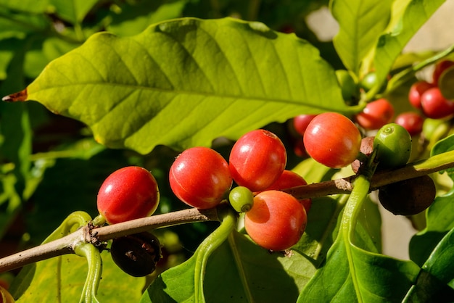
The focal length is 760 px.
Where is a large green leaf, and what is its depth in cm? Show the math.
Pixel: (186, 82)
Edges: (30, 90), (334, 76)
Apparent span = √((334 - 30)² + (90 - 76)²) = 304 px
Actual span ≈ 9.1 cm
Distance from the camera = focal length × actual span / apparent span = 760 × 9.1 / 304 = 22.8 cm
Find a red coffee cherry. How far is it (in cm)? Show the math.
Pixel: (275, 220)
Edges: (244, 218), (306, 222)
Apparent span = √((306 - 244)² + (222 - 218)²) = 62 px
Actual span ≈ 1.4 cm
Distance from the camera = focal length × actual span / apparent span = 760 × 1.4 / 62 = 17.2 cm
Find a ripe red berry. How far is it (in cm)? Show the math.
Pixel: (200, 177)
Edges: (176, 158), (224, 196)
Apparent span = √((224 - 176)² + (196 - 158)²) = 61 px
Actual span ≈ 1.4 cm
Distance from the camera = focal length × actual span / apparent span = 760 × 1.4 / 61 = 17.4 cm
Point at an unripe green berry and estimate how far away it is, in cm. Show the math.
Pixel: (392, 146)
Edges: (391, 167), (394, 123)
Apparent span = √((394 - 391)² + (167 - 123)²) = 44 px
Actual span ≈ 1.0 cm
Distance from the camera = focal length × actual span / apparent span = 760 × 1.0 / 44 = 17.3 cm
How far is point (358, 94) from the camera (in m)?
0.254
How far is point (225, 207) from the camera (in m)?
0.179
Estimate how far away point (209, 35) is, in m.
0.225
